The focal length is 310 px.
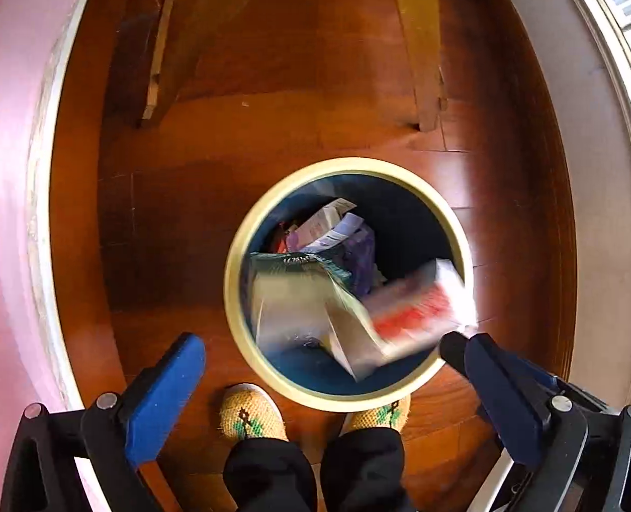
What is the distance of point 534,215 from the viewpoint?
23.89 inches

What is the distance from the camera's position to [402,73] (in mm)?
533

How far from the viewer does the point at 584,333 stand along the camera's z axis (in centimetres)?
50.5

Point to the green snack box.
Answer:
(302, 301)

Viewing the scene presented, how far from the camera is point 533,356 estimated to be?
0.623m

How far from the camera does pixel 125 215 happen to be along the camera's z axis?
45.6 centimetres

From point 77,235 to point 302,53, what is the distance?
1.607 feet

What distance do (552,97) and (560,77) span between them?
0.204 ft

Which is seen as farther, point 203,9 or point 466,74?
point 466,74

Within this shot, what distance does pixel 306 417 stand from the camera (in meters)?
0.531

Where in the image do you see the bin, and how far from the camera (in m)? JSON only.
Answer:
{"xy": [237, 261], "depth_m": 0.257}

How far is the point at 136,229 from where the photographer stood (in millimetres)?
461

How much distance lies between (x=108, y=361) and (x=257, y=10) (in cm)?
66.3

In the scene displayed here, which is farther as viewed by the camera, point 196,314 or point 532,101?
point 532,101

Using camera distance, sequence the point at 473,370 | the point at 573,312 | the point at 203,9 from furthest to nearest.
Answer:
1. the point at 573,312
2. the point at 203,9
3. the point at 473,370

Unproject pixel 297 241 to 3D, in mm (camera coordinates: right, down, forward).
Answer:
(-24, -19, 414)

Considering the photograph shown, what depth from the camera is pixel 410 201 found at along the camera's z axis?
0.311 meters

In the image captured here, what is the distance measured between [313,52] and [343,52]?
0.060 m

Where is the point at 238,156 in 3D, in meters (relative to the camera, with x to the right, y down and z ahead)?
(-0.130, -0.165, 0.487)
